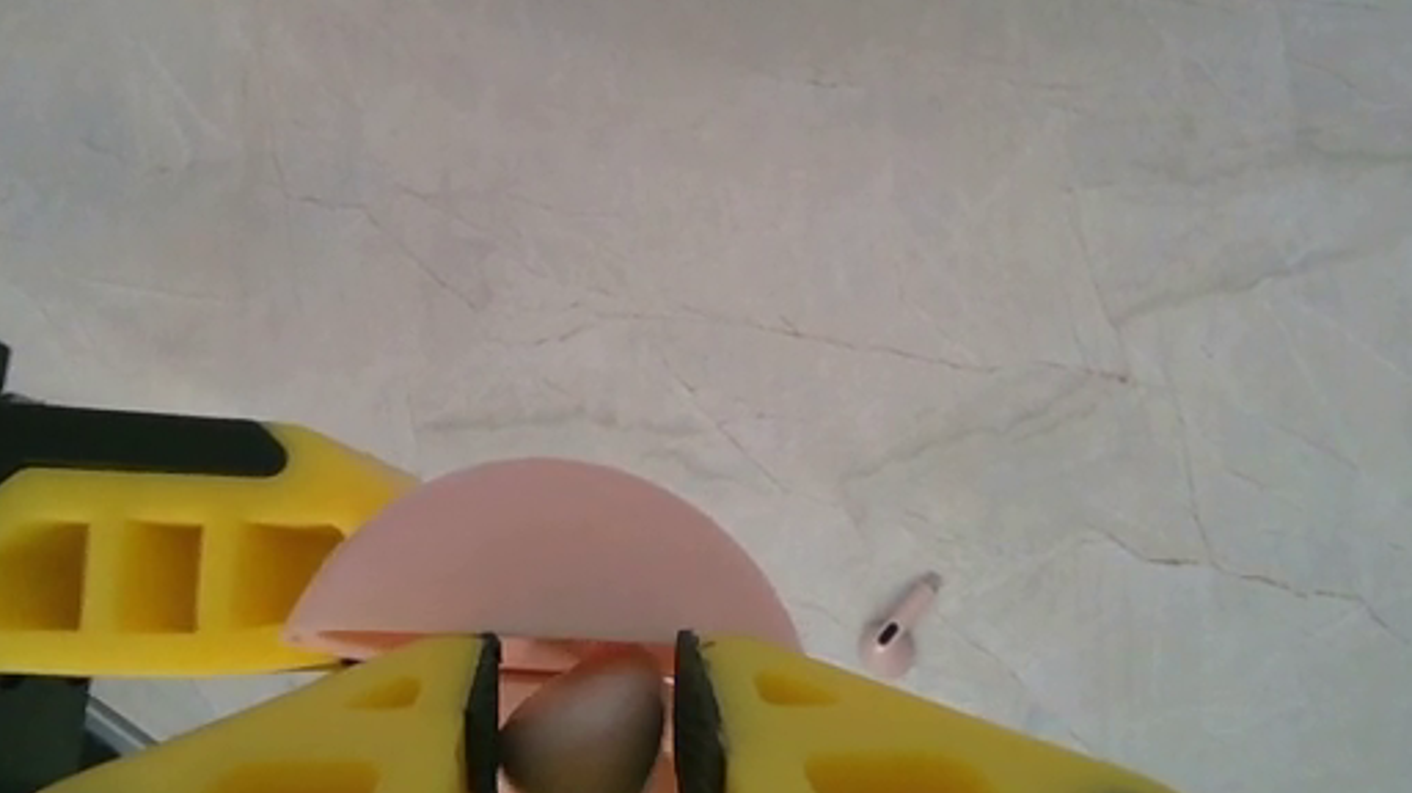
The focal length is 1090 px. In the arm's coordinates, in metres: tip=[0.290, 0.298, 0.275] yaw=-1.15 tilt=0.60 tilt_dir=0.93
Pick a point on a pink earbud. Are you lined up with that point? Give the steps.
Pink earbud: at (587, 777)
Where the gripper would land if it went straight down: (590, 690)
Offset right in the picture ~ 0.002 m
Offset up in the picture ~ -0.005 m
Picture right, in the arm's axes = (cos(yaw), sin(yaw)) = (cos(-1.15), sin(-1.15)) = (0.408, -0.913)
Picture up, in the arm's axes = (-sin(yaw), cos(yaw)) = (0.913, 0.408)
Move = offset right * picture right + offset up * picture up = 0.002 * (0.408, -0.913) + (-0.005) * (0.913, 0.408) = (-0.004, -0.004) m
Target = tip + move = (0.290, 0.298) + (-0.004, -0.004) = (0.286, 0.294) m
Length of the move = sqrt((-0.004)**2 + (-0.004)**2) = 0.006 m
Lined up (within 0.02 m)? 0.006 < 0.02, so yes
